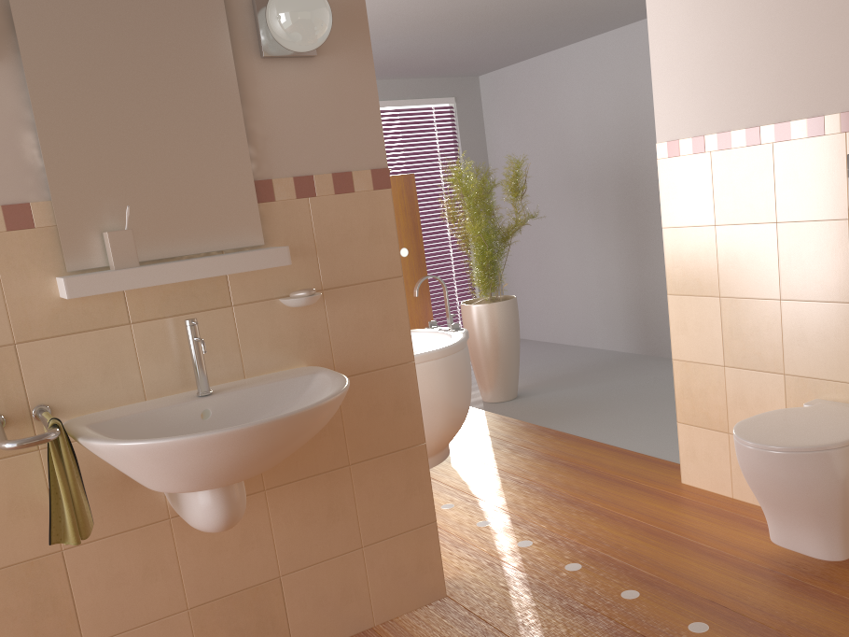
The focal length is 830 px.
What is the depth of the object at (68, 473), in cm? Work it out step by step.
Edges: (58, 418), (61, 544)
Physical size ≈ 29.3 cm
Apparent size = √((61 - 58)² + (544 - 418)²) = 126 px
Depth = focal length · physical size / apparent size = 830 · 29.3 / 126 = 193.0 cm
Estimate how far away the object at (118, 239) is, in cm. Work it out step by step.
Edges: (126, 207), (135, 267)
Physical size ≈ 14.9 cm
Apparent size = √((135 - 126)² + (267 - 207)²) = 61 px
Depth = focal length · physical size / apparent size = 830 · 14.9 / 61 = 202.7 cm
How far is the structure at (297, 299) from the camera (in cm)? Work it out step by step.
Edges: (278, 301), (321, 295)
Physical size ≈ 12.2 cm
Apparent size = √((321 - 278)² + (301 - 295)²) = 43 px
Depth = focal length · physical size / apparent size = 830 · 12.2 / 43 = 235.5 cm
